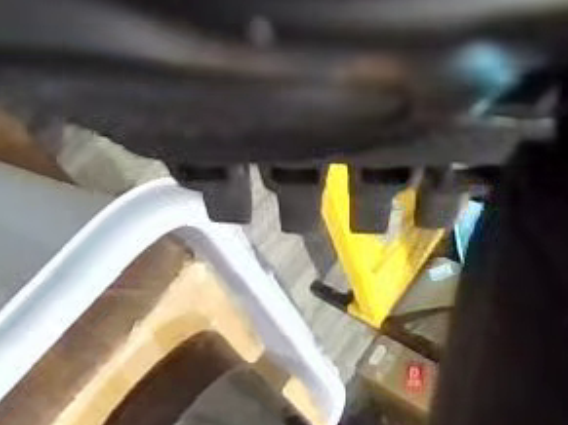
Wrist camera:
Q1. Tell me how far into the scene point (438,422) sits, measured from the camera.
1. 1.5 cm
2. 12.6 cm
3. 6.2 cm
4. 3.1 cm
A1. 3

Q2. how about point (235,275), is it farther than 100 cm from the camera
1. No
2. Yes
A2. 1

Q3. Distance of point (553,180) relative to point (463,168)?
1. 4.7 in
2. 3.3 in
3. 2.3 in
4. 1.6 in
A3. 4

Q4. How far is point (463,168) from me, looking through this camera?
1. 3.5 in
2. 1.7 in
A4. 1

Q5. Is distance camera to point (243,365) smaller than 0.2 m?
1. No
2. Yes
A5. 1

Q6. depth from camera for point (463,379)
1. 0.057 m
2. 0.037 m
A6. 1

